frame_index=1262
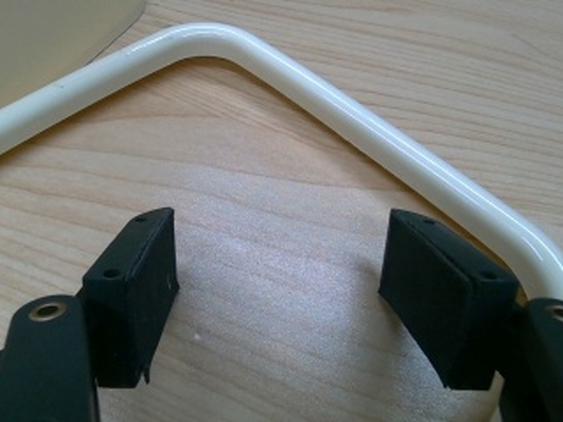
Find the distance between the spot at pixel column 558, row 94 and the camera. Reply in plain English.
Maybe 158 mm.
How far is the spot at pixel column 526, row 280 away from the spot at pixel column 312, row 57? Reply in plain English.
They're about 111 mm apart.
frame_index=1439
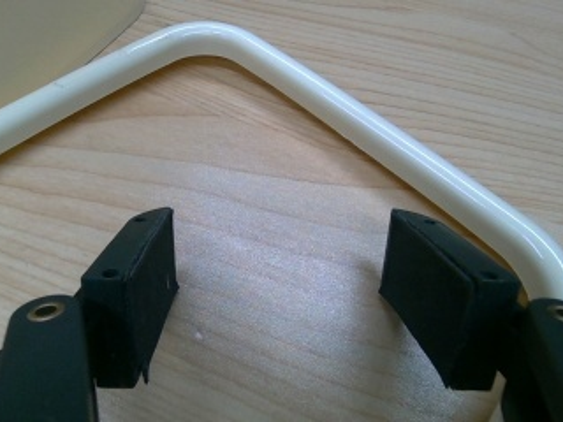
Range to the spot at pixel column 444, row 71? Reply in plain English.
The camera is 161 mm from the spot at pixel column 444, row 71.
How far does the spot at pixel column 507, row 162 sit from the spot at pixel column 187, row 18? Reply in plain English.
That's roughly 142 mm.
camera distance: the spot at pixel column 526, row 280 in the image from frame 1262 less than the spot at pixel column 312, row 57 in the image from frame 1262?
Yes.
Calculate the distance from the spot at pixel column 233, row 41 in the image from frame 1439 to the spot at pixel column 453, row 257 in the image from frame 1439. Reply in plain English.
About 114 mm.
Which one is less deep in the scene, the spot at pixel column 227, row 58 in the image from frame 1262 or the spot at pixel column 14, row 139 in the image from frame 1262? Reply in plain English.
It's the spot at pixel column 14, row 139 in the image from frame 1262.
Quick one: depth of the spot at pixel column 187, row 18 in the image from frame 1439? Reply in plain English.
That's 168 mm.
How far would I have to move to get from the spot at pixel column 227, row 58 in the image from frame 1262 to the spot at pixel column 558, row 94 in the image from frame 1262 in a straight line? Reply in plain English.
Somewhere around 130 mm.
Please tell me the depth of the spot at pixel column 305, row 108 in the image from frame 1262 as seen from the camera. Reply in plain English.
Estimated at 138 mm.
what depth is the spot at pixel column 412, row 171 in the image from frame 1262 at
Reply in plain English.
122 mm.
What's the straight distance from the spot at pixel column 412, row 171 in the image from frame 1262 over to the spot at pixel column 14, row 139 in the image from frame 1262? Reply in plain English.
Looks like 132 mm.
